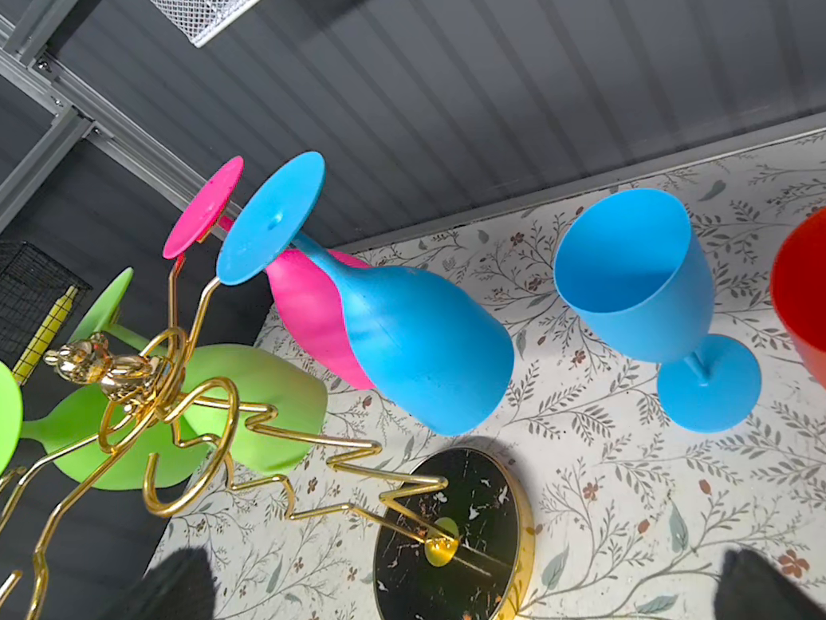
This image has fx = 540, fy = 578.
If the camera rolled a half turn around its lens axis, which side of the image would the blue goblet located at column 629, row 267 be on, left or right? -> left
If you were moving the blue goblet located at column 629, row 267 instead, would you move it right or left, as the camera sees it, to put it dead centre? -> left
